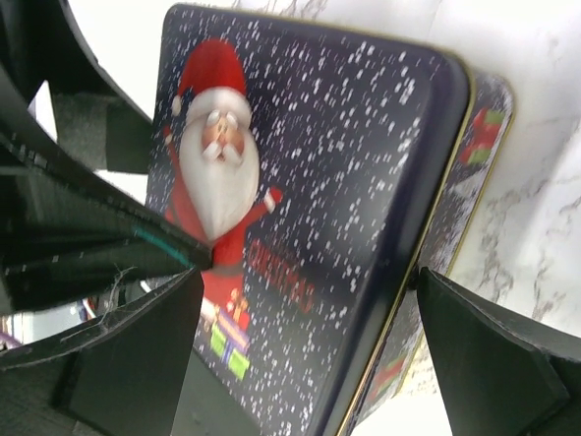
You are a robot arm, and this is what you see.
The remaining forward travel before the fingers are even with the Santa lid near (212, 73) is 84 millimeters.
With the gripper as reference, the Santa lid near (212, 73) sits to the left.
